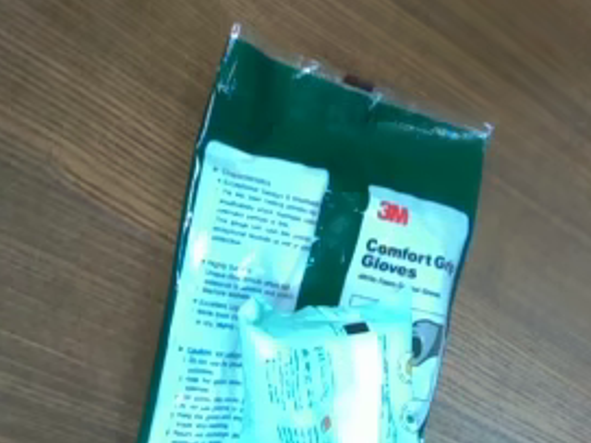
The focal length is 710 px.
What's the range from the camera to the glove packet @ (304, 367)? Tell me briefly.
The camera is separated from the glove packet @ (304, 367) by 252 mm.

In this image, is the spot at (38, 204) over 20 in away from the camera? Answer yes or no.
no

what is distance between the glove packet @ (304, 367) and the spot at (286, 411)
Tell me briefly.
The Euclidean distance from the glove packet @ (304, 367) to the spot at (286, 411) measures 17 mm.

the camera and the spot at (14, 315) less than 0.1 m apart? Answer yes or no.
no

